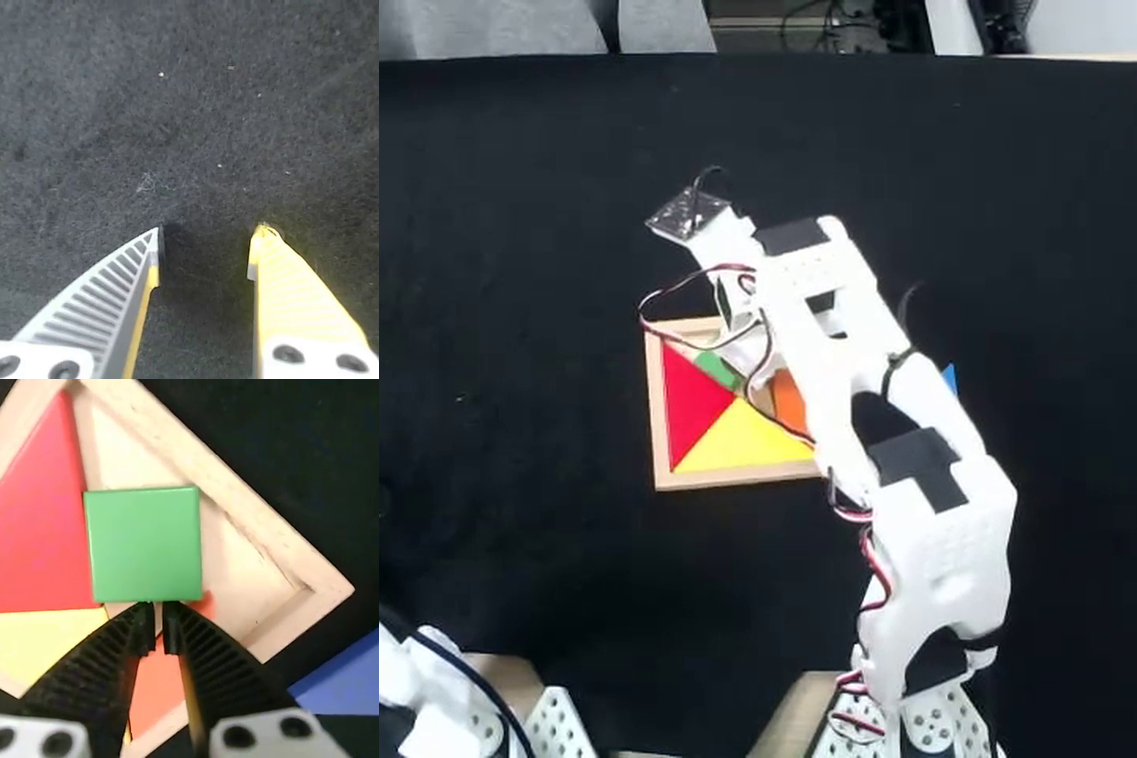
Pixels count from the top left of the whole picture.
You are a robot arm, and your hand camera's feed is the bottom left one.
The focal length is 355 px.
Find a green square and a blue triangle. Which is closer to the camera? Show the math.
Green square: pixel (144, 545), depth ~ 11.3 cm
Blue triangle: pixel (367, 671), depth ~ 13.4 cm
Compare the depths: 11.3 < 13.4
Closer: green square
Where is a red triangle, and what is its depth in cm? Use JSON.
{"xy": [16, 530], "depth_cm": 11.5}
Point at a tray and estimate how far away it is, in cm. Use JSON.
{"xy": [245, 505], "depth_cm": 11.2}
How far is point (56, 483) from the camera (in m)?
0.11
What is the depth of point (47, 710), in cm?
8.1
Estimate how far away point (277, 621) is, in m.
0.13
